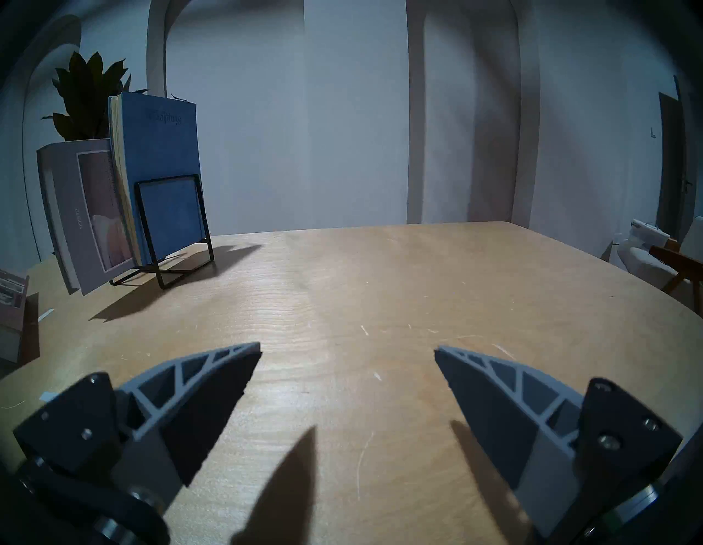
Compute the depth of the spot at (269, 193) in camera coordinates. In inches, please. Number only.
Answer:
59.2
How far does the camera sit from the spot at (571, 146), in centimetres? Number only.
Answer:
137.7
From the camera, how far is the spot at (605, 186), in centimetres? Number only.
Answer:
148.3
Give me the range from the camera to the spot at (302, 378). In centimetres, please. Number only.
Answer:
19.0
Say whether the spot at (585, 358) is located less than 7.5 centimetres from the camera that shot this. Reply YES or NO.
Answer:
NO
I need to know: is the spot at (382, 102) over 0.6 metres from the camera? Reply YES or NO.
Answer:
YES
